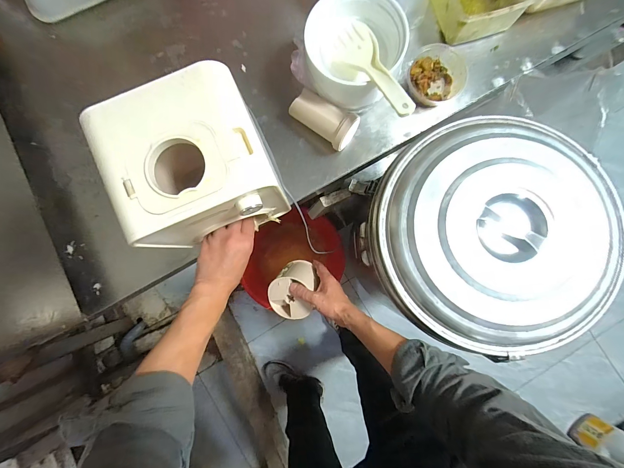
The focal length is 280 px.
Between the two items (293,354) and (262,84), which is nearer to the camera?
(262,84)

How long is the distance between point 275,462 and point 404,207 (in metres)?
1.154

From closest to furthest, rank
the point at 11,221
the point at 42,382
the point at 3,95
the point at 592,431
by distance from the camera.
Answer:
the point at 11,221, the point at 3,95, the point at 42,382, the point at 592,431

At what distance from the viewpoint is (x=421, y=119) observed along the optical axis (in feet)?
1.916

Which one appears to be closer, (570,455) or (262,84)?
(570,455)

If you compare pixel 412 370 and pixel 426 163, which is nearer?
pixel 412 370

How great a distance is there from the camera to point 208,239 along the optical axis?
42.7 centimetres

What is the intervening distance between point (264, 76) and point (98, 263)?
0.516 metres

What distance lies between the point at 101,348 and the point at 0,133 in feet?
3.444

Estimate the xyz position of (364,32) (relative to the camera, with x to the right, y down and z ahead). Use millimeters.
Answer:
(93, -360, 503)

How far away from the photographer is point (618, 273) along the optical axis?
18.46 inches

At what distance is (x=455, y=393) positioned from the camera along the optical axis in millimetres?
370

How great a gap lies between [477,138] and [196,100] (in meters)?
0.461

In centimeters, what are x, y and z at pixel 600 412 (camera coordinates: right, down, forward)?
(133.0, 82.1, 129.6)

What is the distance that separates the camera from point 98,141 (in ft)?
0.980

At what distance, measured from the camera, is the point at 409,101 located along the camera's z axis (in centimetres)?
41.7

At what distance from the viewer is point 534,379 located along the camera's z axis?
1.260m

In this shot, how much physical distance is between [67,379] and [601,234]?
1.552 meters

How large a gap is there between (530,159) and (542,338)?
0.302 metres

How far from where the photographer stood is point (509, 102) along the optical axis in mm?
607

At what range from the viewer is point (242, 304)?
1.292 m

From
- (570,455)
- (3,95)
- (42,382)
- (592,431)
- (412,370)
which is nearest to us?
(570,455)

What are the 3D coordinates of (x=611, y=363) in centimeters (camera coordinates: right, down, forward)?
(136.2, 58.9, 128.1)
